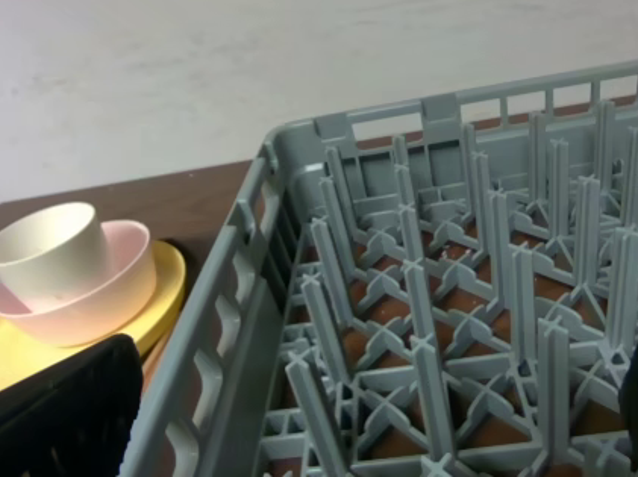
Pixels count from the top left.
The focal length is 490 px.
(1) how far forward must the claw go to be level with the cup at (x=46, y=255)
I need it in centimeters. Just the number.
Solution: 20.0
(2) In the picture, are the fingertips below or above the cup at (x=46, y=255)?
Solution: Below.
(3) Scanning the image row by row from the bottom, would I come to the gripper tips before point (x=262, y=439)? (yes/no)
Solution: No.
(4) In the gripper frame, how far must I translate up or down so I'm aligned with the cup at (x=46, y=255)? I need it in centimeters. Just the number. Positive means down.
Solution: 9.2
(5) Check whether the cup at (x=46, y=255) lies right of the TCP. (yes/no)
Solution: No.
